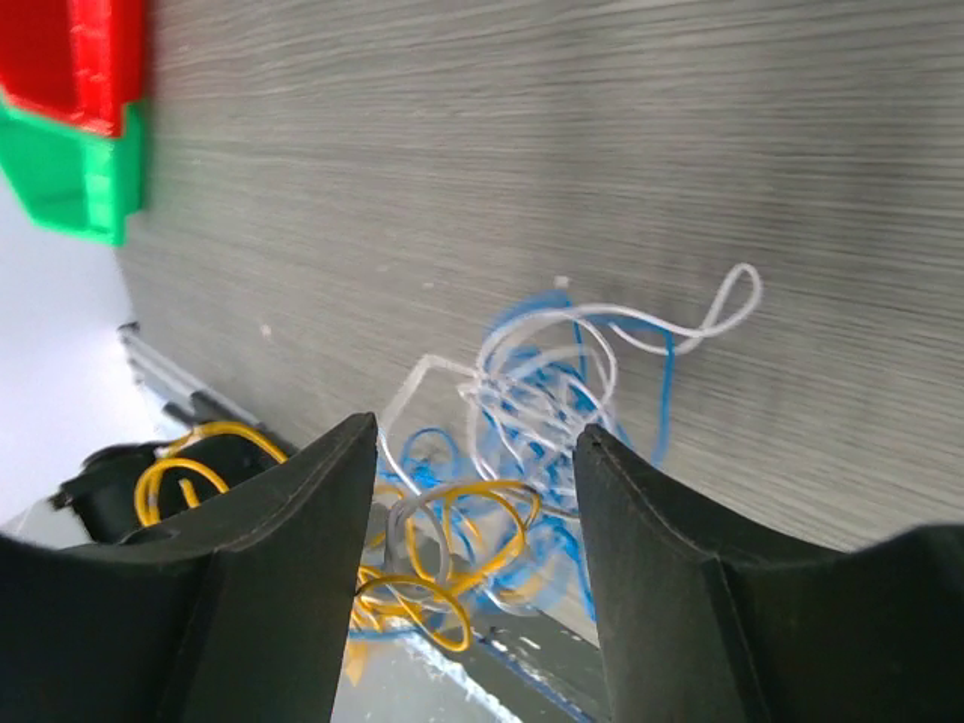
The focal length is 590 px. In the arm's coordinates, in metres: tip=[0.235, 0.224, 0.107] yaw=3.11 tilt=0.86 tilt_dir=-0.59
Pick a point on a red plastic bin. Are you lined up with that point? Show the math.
Red plastic bin: at (95, 68)
Going straight down, the gripper lands at: (658, 330)
Offset right in the image ≈ -0.383 m
Offset up in the image ≈ 0.081 m
Image right, in the arm's axes = (cos(yaw), sin(yaw)) = (cos(3.11), sin(3.11)) = (-1.000, 0.032)
Image up, in the arm's axes = (-sin(yaw), cos(yaw)) = (-0.032, -1.000)
Move = offset right × image right + offset up × image up = -0.383 × (-1.000, 0.032) + 0.081 × (-0.032, -1.000) = (0.380, -0.093) m
Target = tip + move = (0.235, 0.224) + (0.380, -0.093) = (0.615, 0.131) m
Length of the move = √(0.380² + (-0.093)²) = 0.391 m
Lined up (within 0.02 m)? 0.391 ≥ 0.02, so no
